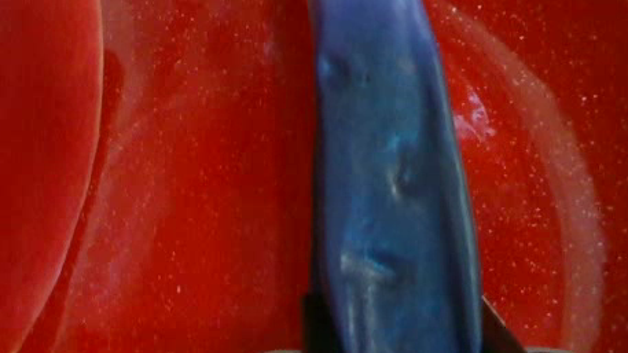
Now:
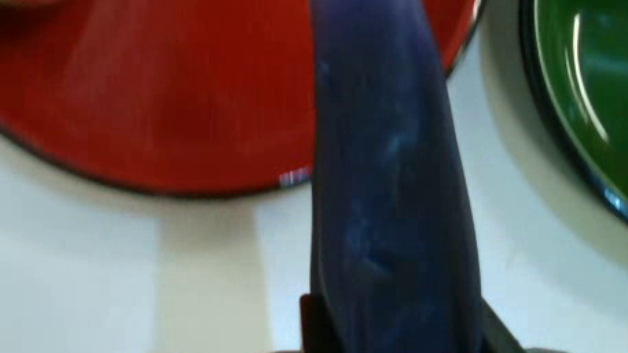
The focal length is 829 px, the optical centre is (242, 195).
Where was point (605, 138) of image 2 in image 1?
out of view
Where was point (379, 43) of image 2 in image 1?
moved
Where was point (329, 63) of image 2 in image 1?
moved
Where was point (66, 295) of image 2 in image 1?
out of view
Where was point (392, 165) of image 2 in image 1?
moved
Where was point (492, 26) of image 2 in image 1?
out of view
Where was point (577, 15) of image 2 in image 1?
out of view
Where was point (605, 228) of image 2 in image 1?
out of view
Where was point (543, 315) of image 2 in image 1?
out of view
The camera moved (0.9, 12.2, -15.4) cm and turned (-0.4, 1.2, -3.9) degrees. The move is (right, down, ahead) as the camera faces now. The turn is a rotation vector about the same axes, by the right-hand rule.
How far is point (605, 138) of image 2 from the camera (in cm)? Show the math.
Match in image 1: out of view, so can't triangulate
Depth ≈ 35.9 cm
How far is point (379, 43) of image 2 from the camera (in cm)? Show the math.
Match in image 1: it moved, so can't triangulate
Depth ≈ 16.8 cm
